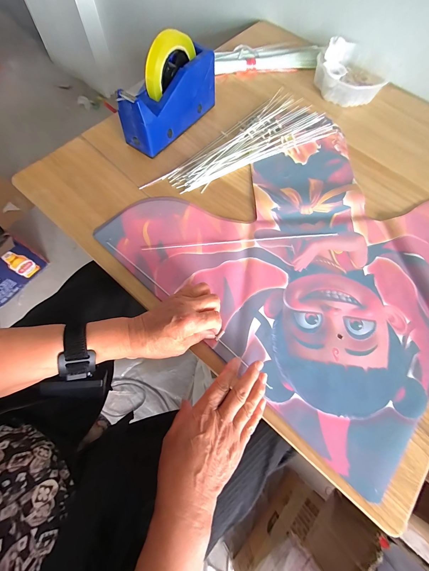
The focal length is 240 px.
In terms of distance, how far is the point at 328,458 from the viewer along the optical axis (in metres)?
0.30

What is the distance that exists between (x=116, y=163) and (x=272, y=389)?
47.1 centimetres

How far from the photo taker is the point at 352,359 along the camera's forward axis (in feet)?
1.12

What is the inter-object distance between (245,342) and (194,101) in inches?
17.88

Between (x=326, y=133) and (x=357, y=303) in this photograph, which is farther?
(x=326, y=133)

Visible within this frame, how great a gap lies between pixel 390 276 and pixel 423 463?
0.840 ft

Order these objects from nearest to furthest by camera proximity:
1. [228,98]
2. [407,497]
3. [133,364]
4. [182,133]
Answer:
[407,497]
[182,133]
[228,98]
[133,364]

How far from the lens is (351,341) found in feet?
1.15

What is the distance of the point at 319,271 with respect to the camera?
0.39 metres

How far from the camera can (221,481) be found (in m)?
0.24

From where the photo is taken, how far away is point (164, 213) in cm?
41.5

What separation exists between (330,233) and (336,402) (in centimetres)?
26.5

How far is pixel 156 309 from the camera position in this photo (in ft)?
1.00

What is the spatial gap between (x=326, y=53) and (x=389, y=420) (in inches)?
27.93

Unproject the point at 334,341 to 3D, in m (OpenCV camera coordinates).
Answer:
(0.174, 0.081, 0.350)

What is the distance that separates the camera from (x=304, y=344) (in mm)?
347

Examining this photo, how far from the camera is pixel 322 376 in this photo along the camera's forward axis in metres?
0.33

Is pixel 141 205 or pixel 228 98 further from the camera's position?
pixel 228 98

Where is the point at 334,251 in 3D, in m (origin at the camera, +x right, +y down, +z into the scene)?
(0.201, -0.057, 0.403)

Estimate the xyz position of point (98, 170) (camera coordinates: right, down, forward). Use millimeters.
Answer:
(-213, -213, 445)

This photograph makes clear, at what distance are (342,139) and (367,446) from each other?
54.5 centimetres

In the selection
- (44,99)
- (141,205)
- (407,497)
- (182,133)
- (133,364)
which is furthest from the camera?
(44,99)

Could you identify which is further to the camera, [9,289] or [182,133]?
[9,289]
